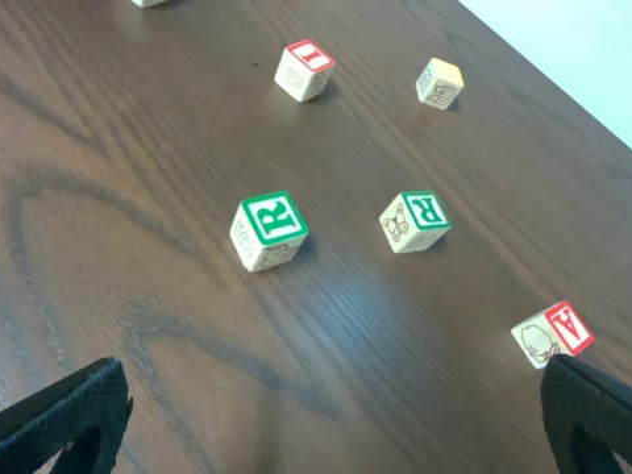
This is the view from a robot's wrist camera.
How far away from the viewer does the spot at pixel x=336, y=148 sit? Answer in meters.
0.320 m
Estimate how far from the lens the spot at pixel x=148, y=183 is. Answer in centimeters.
24.7 cm
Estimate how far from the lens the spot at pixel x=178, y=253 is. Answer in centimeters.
23.0 cm
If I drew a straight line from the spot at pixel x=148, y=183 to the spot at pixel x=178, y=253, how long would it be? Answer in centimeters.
4.8 cm
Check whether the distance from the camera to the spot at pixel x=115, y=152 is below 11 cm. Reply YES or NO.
NO
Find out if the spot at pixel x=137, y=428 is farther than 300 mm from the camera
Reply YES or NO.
NO
